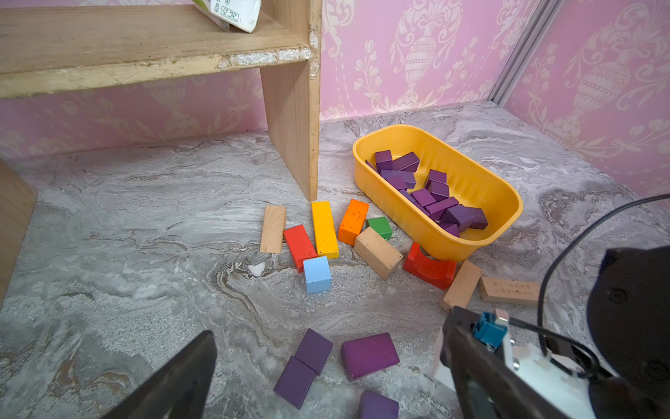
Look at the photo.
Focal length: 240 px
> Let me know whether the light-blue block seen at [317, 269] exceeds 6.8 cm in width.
no
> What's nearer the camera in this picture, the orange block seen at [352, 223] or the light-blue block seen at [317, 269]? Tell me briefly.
the light-blue block
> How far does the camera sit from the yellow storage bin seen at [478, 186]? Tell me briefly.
38.8 cm or so.
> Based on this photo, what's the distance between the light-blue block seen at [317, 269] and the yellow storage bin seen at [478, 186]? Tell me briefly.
About 29.7 cm, straight-line.
